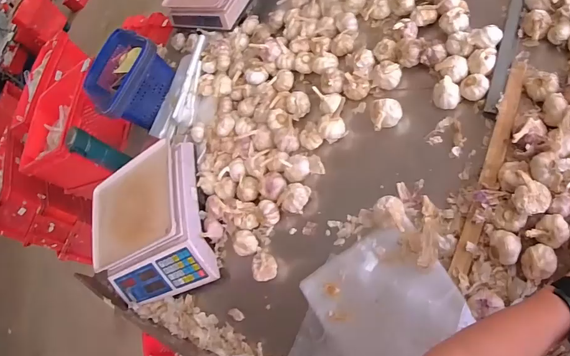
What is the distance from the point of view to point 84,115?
141.1 centimetres

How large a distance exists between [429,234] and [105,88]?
1021 millimetres

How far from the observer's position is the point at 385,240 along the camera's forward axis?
595mm

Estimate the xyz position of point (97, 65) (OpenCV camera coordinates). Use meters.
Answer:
(-0.641, -0.318, 1.111)

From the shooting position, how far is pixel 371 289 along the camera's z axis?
570 millimetres

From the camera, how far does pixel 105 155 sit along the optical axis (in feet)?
3.19

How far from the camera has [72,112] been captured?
1353 millimetres

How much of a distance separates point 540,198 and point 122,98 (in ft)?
3.15

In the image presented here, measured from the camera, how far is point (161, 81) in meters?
1.00

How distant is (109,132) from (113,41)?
0.49 metres

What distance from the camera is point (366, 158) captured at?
2.250 ft

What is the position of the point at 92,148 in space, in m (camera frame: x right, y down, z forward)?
(-0.530, -0.050, 0.938)

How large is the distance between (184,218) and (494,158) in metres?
0.59

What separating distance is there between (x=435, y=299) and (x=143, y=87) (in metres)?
0.85

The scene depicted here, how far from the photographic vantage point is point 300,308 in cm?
65.9

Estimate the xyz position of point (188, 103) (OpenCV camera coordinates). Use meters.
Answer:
(-0.247, -0.173, 0.926)

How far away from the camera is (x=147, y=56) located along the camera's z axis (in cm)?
93.4
